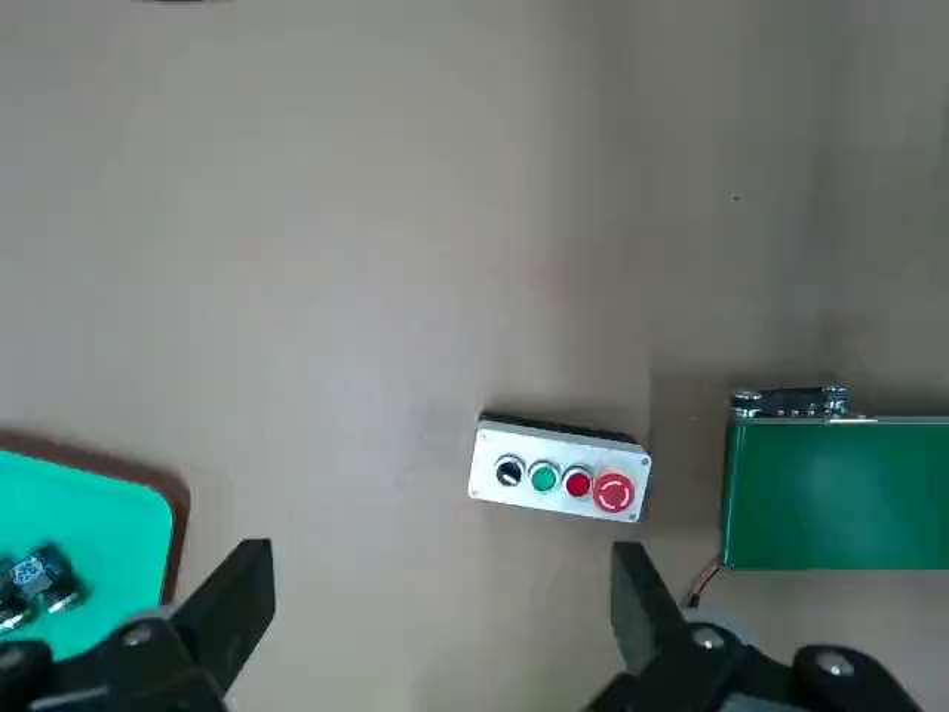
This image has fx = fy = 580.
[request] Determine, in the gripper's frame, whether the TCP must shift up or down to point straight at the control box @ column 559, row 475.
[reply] Move down.
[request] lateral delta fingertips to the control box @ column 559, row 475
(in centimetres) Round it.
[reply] Roughly 8 centimetres right.
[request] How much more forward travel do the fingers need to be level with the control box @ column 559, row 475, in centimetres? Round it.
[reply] 39 centimetres more.
